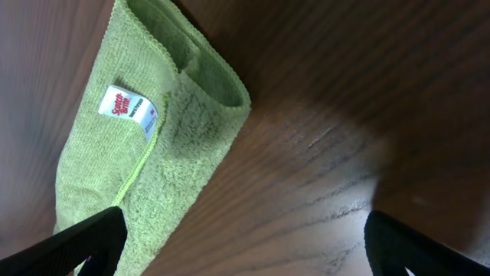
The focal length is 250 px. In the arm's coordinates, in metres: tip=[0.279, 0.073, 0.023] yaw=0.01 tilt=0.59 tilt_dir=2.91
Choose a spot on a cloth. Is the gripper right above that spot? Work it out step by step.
Cloth: at (125, 172)
Where the gripper would land: (281, 189)
Error right in the picture: about -0.110 m
Error up in the picture: about -0.012 m, after correcting for the viewing angle (in raw pixels, the point is above the landing spot)
Picture right, in the arm's axes = (cos(yaw), sin(yaw)) = (cos(0.01), sin(0.01)) = (1.000, 0.010)
Picture up, in the arm's axes = (-sin(yaw), cos(yaw)) = (-0.010, 1.000)
Move = error right * picture right + error up * picture up = -0.110 * (1.000, 0.010) + (-0.012) * (-0.010, 1.000) = (-0.110, -0.013) m
Goal = tip + move = (0.279, 0.073) + (-0.110, -0.013) = (0.169, 0.060) m
Distance to move = sqrt((-0.110)^2 + (-0.013)^2) = 0.111 m
Lined up (within 0.02 m)? 0.111 >= 0.02, so no
